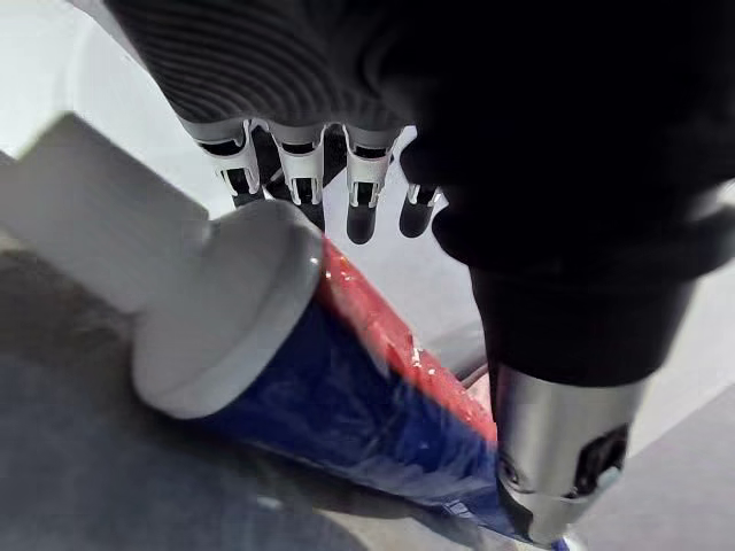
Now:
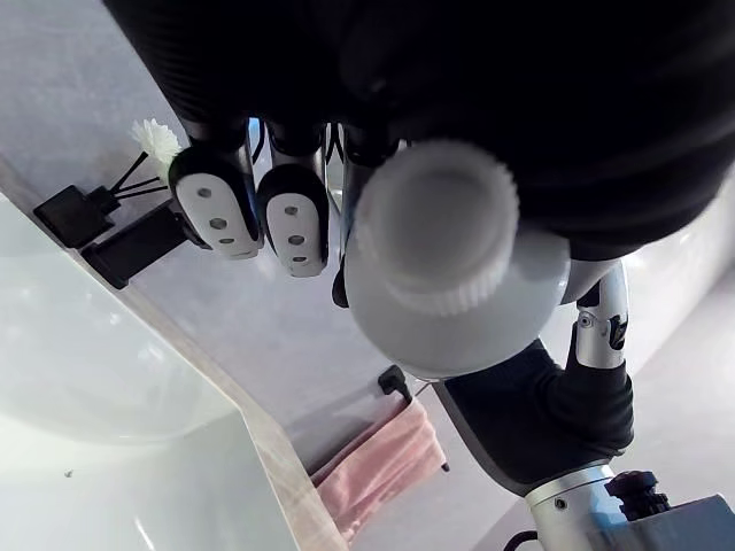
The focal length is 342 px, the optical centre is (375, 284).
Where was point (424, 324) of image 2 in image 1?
moved
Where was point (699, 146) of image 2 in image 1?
on the gripper
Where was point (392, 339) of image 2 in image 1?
moved
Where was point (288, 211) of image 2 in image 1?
moved
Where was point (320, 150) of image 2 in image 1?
on the gripper
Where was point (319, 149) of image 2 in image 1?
on the gripper
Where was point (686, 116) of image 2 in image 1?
on the gripper
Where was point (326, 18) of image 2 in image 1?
on the gripper
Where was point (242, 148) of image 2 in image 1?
on the gripper
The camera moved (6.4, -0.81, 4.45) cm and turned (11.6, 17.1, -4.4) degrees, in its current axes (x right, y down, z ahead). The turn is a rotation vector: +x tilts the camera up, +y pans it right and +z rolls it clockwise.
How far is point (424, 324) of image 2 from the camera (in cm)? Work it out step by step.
In image 1: it moved, so can't triangulate
Depth by eye ≈ 7.6 cm
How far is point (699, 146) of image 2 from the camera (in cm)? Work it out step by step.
In image 1: it moves with the camera, so can't triangulate
Depth by eye ≈ 4.3 cm
